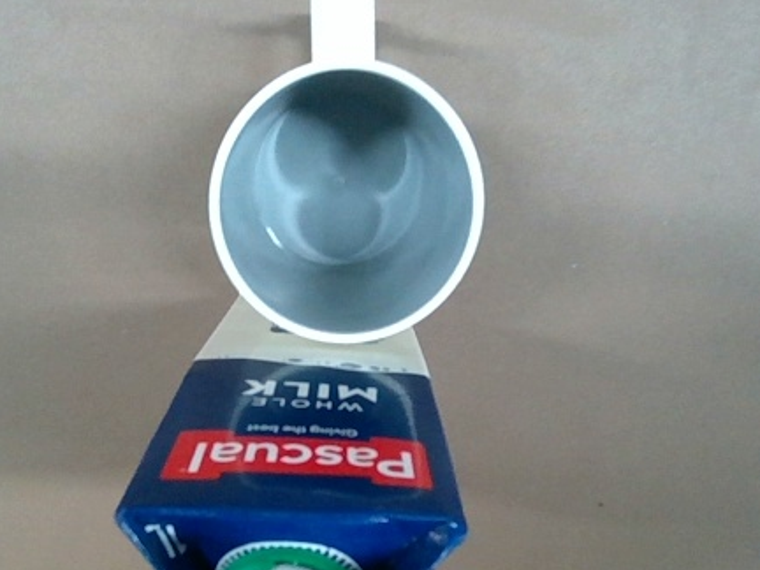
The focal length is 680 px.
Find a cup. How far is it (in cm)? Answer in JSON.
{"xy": [349, 183], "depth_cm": 28.3}
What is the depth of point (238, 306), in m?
0.238
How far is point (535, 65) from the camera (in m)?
0.268
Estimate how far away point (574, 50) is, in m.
0.266
